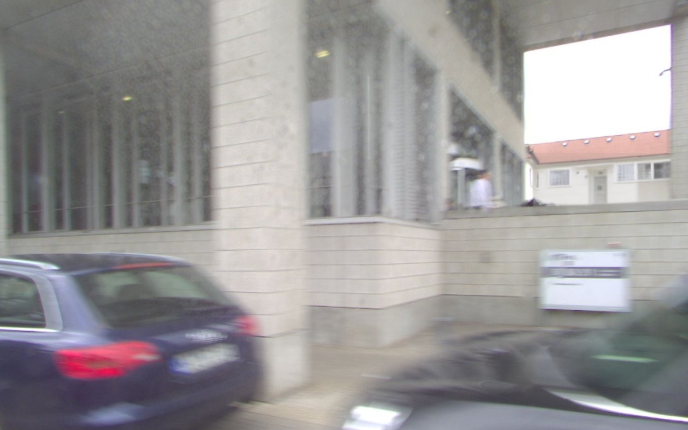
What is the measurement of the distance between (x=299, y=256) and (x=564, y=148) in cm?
7347

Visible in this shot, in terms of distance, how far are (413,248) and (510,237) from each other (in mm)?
2071

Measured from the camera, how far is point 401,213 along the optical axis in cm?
812

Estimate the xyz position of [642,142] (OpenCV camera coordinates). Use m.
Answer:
(38.85, -9.00, 65.76)

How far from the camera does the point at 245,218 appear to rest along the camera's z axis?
488 cm

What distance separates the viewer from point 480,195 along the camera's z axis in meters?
9.47

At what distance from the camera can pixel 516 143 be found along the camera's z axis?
58.3 ft

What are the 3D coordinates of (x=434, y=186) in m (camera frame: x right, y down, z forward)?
(1.75, -0.52, 9.69)

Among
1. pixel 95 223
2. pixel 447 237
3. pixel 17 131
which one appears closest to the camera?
pixel 447 237

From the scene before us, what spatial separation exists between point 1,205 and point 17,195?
6587 millimetres

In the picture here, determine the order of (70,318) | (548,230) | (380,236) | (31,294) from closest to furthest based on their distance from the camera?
(70,318) → (31,294) → (380,236) → (548,230)

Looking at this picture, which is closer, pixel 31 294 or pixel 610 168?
pixel 31 294

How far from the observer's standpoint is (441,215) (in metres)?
9.62

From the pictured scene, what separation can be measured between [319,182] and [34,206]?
30.1 ft

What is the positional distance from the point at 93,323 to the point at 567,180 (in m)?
69.0

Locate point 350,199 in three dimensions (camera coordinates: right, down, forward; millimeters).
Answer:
(111, -214, 7765)

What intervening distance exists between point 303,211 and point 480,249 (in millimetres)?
5028

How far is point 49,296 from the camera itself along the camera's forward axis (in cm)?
304

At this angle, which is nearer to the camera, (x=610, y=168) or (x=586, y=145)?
(x=610, y=168)

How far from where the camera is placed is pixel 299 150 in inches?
208

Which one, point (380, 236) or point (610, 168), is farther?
point (610, 168)

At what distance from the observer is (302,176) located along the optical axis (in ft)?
17.4

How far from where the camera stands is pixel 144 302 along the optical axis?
13.0 ft
